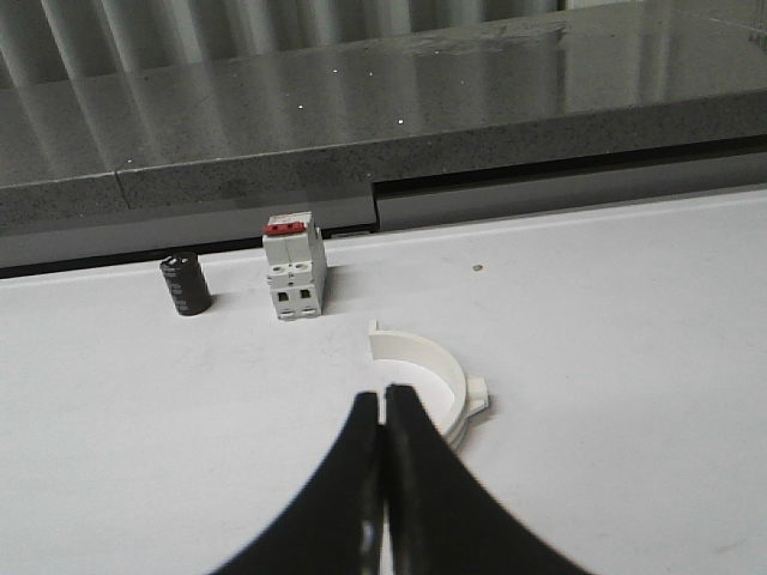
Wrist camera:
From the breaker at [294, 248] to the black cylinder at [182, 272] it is 9.8 centimeters.
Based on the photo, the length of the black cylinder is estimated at 5.2 centimeters.
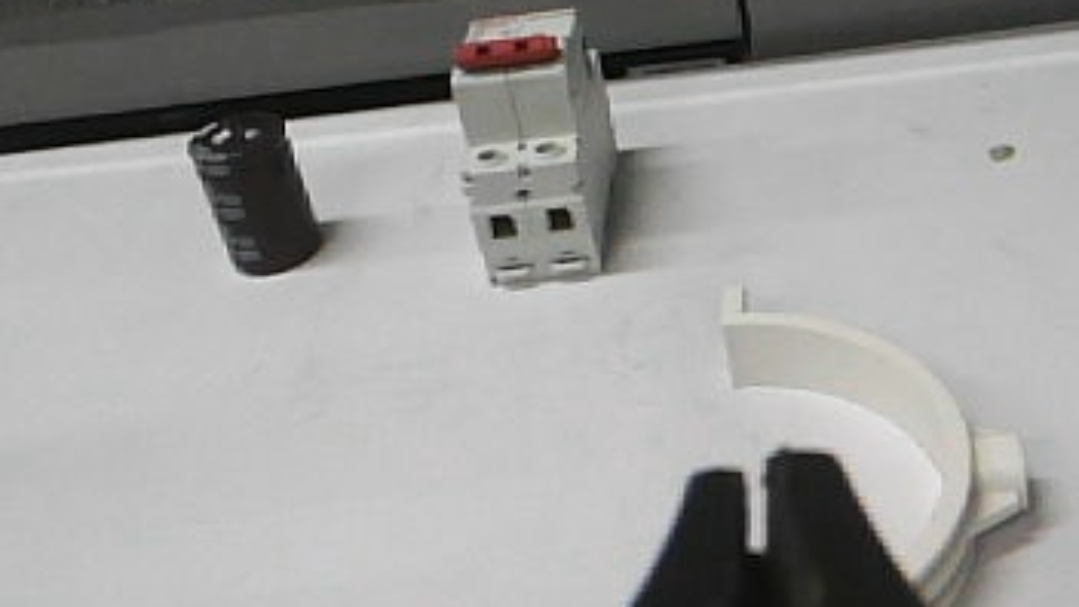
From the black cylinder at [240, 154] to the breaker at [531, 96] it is 9.9 centimeters.
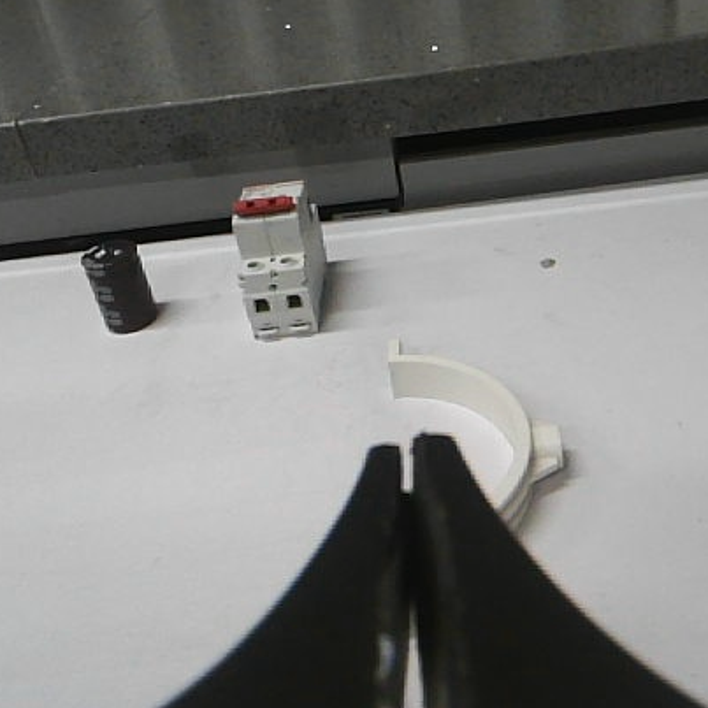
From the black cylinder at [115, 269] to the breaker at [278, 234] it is 9.8 centimeters.
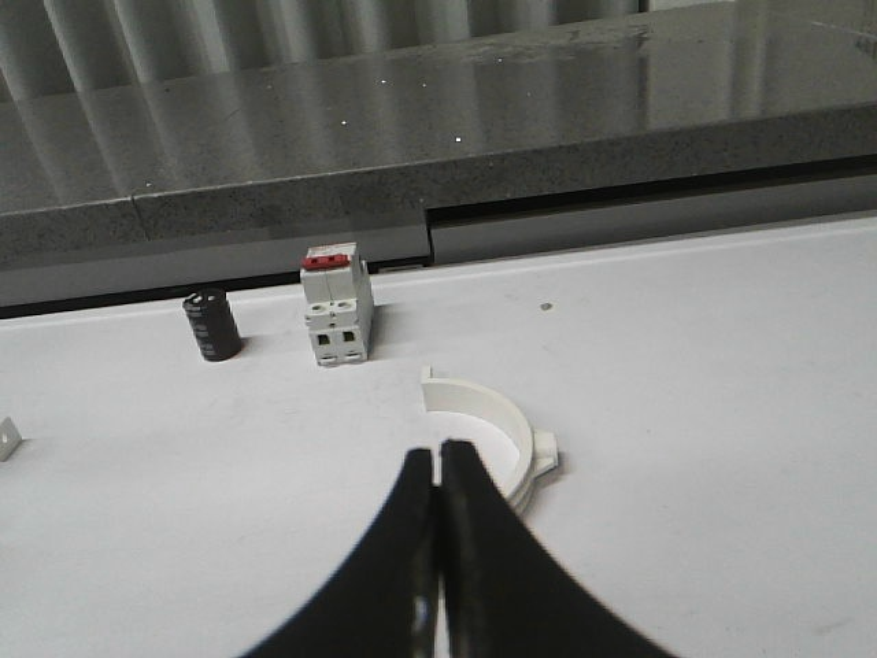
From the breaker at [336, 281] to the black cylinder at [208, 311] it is 9.8 centimeters.
